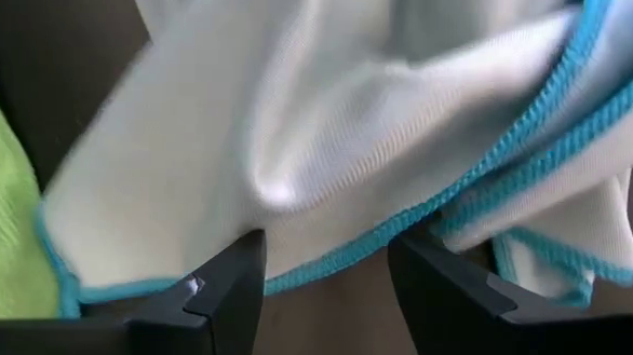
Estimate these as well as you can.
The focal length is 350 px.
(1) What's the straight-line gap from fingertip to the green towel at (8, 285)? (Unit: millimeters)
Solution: 118
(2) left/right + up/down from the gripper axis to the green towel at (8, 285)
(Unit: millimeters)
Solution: 116 left; 20 down
